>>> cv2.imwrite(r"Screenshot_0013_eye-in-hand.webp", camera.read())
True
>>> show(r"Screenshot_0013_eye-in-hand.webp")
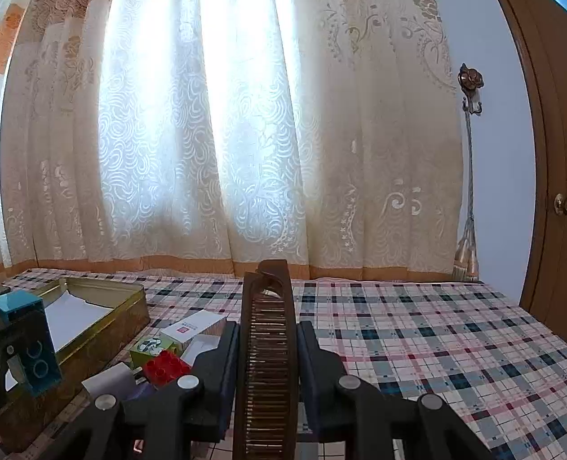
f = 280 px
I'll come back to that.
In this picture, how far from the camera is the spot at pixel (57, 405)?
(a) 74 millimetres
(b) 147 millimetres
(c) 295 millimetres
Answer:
(b) 147 millimetres
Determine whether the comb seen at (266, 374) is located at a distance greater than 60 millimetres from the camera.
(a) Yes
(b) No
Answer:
(a) Yes
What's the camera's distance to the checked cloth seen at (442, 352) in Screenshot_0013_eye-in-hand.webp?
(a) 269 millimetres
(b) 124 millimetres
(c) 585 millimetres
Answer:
(a) 269 millimetres
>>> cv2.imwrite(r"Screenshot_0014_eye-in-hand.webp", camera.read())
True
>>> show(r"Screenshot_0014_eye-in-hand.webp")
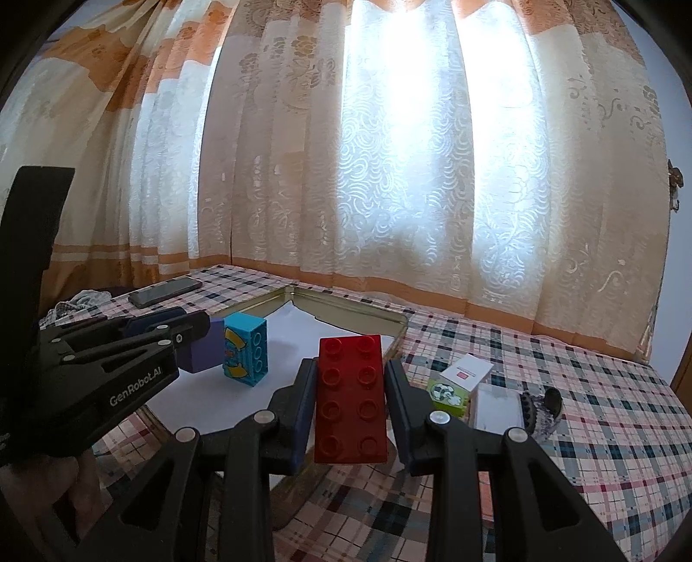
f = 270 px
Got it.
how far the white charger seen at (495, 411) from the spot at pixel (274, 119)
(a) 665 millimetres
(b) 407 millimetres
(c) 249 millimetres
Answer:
(a) 665 millimetres
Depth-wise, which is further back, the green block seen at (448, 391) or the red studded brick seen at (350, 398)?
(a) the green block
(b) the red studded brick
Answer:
(a) the green block
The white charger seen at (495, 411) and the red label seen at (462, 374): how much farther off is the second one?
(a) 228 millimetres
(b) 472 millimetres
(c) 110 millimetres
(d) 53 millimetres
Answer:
(d) 53 millimetres
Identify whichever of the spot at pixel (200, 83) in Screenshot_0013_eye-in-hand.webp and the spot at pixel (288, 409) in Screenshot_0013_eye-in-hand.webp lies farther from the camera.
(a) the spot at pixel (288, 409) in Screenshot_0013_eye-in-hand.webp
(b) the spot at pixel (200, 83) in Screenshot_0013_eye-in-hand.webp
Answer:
(b) the spot at pixel (200, 83) in Screenshot_0013_eye-in-hand.webp
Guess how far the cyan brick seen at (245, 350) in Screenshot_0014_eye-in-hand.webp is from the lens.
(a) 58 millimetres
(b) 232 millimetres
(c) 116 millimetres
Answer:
(b) 232 millimetres
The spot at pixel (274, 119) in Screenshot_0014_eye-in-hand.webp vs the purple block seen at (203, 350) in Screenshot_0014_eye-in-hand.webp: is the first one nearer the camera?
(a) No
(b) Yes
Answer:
(a) No
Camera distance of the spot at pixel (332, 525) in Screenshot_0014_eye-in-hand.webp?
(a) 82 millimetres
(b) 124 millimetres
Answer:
(b) 124 millimetres
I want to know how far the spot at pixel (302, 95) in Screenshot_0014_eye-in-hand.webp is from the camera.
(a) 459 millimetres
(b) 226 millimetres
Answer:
(a) 459 millimetres
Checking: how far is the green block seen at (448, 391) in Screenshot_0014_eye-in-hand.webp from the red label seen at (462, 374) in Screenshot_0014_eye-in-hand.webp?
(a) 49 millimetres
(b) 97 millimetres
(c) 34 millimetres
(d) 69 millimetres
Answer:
(a) 49 millimetres
